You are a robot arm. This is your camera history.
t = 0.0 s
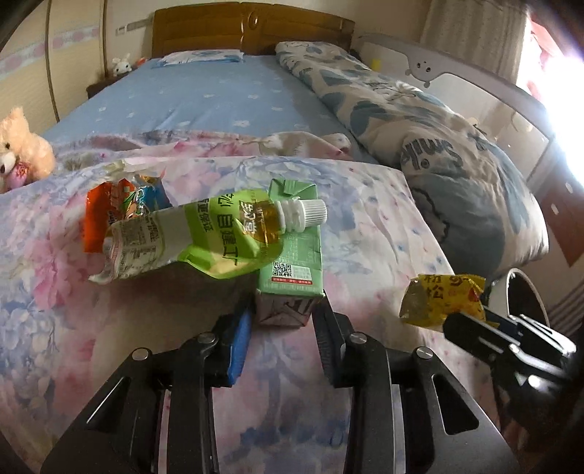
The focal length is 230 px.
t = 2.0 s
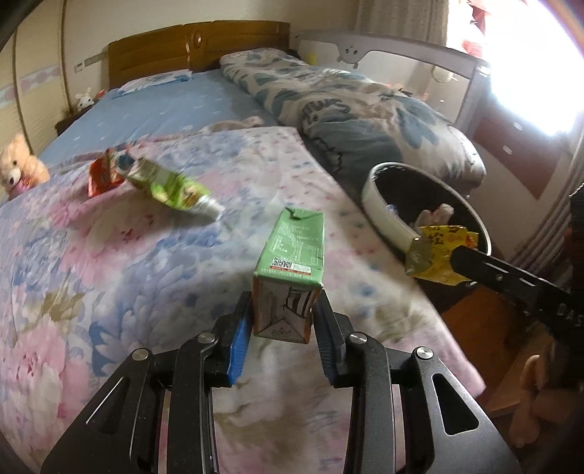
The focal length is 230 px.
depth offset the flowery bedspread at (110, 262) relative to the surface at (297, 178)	-107 mm
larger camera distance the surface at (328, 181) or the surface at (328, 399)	the surface at (328, 181)
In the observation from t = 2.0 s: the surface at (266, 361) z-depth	132 mm
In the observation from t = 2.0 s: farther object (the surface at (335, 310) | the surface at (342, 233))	the surface at (342, 233)
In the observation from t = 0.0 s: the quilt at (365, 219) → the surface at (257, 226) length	132 mm
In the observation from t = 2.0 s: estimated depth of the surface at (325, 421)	105 mm
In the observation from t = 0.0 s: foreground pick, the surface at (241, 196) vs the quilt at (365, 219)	the surface at (241, 196)
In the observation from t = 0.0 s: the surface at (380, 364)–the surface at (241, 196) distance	99 mm
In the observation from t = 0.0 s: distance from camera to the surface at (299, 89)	776 mm
